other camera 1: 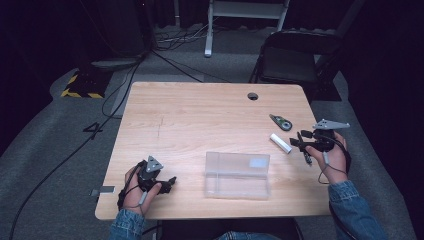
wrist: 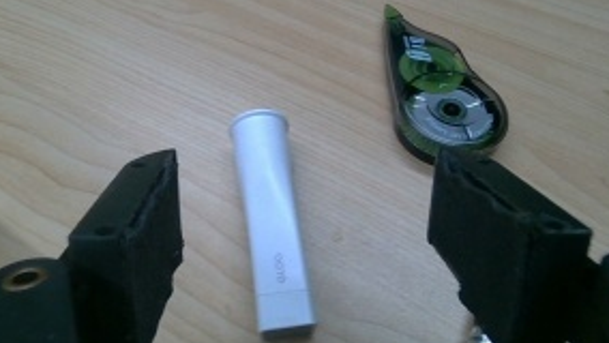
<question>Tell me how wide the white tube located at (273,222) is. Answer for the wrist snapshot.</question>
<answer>1.8 cm</answer>
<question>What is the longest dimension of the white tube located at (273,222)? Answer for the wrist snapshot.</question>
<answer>8.8 cm</answer>
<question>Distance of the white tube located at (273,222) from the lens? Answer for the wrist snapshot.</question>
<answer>17.3 cm</answer>
